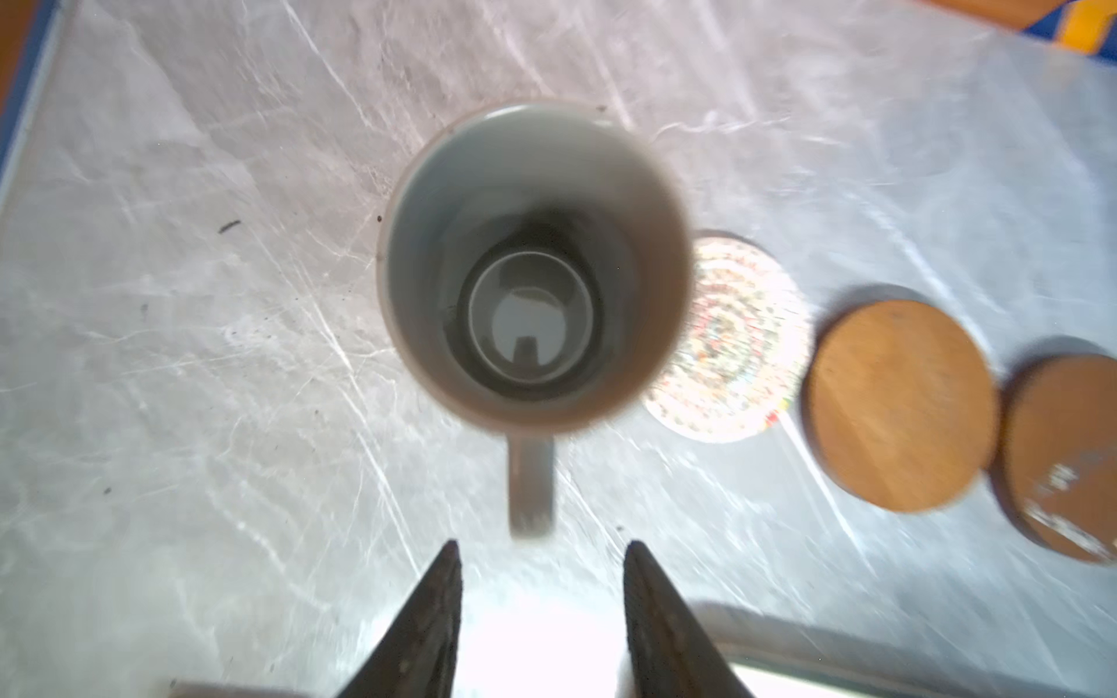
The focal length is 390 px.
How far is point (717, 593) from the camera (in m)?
0.21
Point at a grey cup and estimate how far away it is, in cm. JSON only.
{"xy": [537, 284], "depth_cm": 21.3}
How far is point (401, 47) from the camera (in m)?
0.22
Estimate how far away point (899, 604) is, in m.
0.22
